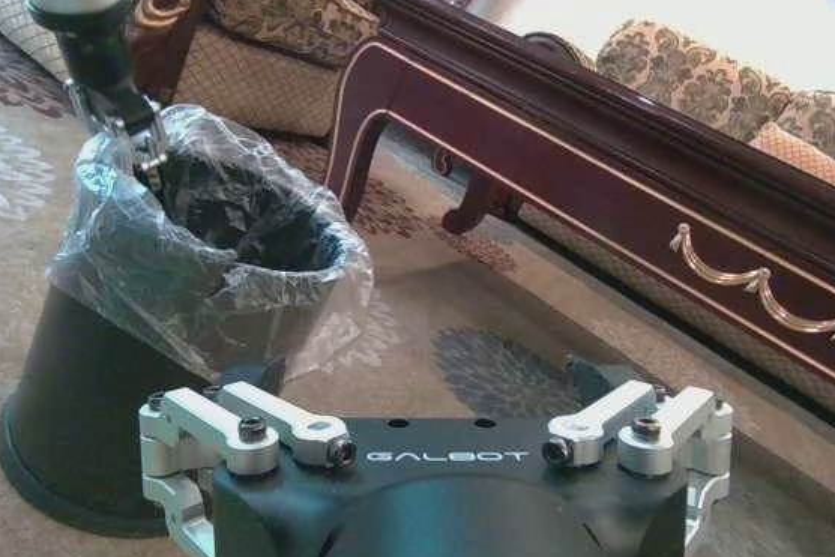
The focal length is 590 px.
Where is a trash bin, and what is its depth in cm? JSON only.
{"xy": [241, 266], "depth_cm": 40.2}
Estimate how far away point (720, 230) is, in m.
0.79
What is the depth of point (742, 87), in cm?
235.7
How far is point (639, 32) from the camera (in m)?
2.53
